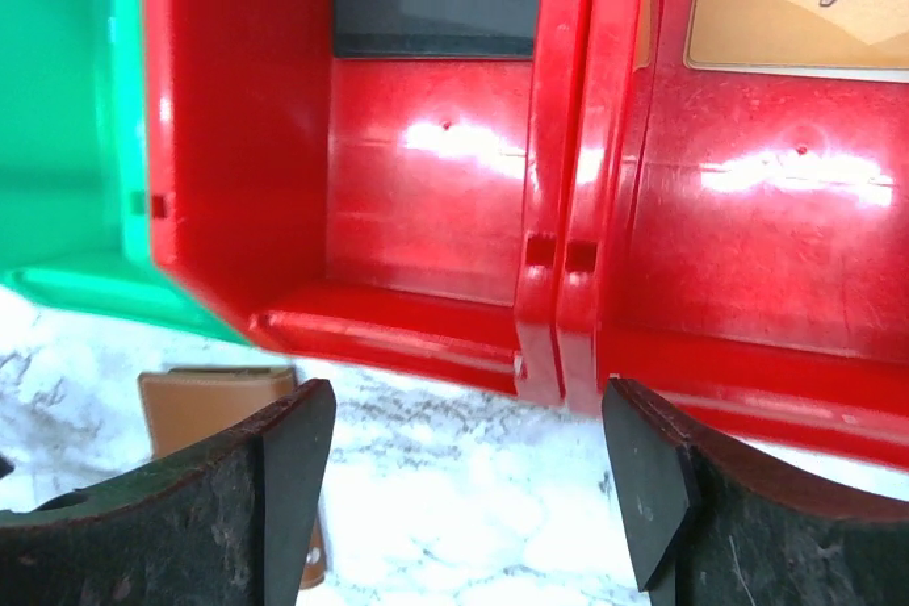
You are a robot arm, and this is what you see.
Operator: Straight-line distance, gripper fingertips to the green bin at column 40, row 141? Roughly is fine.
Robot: 8 inches
